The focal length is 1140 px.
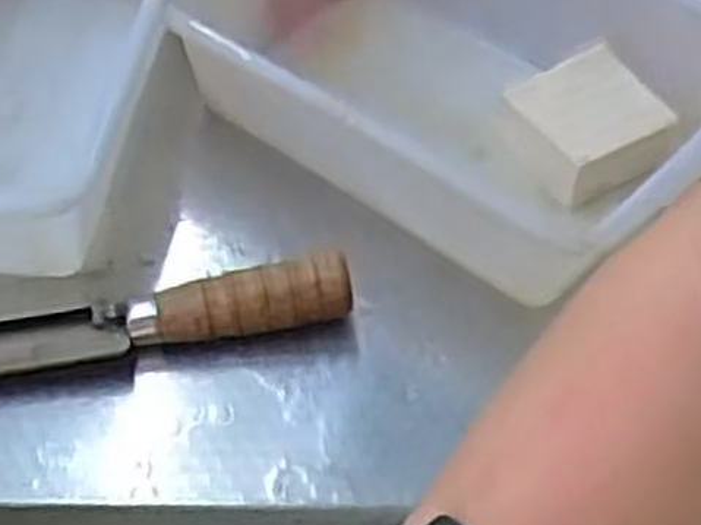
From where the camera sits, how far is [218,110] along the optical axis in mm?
632

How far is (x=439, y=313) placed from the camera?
57.6cm

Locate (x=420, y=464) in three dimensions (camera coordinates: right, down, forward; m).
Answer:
(0.030, 0.090, 0.514)

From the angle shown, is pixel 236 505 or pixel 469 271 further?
pixel 469 271

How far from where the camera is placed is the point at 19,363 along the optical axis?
52.2 cm

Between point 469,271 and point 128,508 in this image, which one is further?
point 469,271

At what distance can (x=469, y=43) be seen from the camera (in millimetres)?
717

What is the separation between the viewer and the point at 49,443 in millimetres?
513

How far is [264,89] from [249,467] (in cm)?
19.5

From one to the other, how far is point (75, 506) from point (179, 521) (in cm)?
4.7

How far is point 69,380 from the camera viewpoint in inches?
21.30

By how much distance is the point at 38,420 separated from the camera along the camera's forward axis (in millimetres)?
525

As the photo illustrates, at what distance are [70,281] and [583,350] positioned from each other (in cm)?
31.4

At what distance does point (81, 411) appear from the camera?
0.535 m

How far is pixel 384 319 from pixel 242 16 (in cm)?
22.0

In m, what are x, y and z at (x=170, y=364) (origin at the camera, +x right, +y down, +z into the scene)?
(-0.088, 0.050, 0.556)

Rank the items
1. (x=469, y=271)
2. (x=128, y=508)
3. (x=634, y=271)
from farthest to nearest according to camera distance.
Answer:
(x=469, y=271)
(x=128, y=508)
(x=634, y=271)

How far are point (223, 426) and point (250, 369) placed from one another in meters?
0.037

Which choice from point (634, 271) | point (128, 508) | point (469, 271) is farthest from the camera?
point (469, 271)

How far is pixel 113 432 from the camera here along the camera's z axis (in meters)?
0.524

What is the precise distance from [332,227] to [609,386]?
0.303 m

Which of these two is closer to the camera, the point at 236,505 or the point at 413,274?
the point at 236,505

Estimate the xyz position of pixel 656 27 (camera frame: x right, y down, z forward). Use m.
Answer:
(0.176, -0.137, 0.709)
